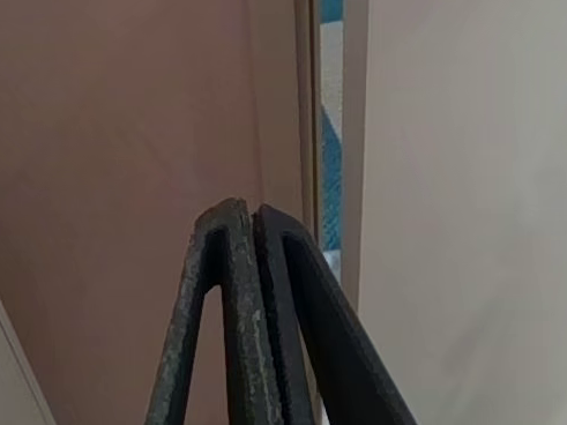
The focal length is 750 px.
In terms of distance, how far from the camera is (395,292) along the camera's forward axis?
25.33 inches

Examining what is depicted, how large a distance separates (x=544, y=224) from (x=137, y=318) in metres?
0.423

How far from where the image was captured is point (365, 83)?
1.696ft

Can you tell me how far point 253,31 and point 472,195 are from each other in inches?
8.34

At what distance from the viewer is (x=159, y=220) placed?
2.433 ft

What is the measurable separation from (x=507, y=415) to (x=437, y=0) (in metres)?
0.499

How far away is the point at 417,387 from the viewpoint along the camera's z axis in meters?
0.740

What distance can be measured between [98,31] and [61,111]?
0.080 metres

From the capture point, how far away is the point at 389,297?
0.646 m

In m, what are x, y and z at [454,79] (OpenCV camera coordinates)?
(0.110, -0.088, 0.523)

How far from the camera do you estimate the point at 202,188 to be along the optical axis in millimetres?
719

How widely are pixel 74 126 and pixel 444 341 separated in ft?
1.259

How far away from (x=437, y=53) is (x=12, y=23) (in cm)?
32.1

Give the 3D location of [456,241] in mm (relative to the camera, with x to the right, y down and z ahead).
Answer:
(135, 24, 620)

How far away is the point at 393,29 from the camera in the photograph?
0.489 meters

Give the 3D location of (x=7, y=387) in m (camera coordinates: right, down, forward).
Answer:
(-0.211, 0.133, 0.546)

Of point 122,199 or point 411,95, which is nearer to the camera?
point 411,95

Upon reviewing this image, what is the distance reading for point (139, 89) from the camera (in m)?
0.641

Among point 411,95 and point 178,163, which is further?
point 178,163

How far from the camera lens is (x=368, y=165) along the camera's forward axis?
21.92 inches
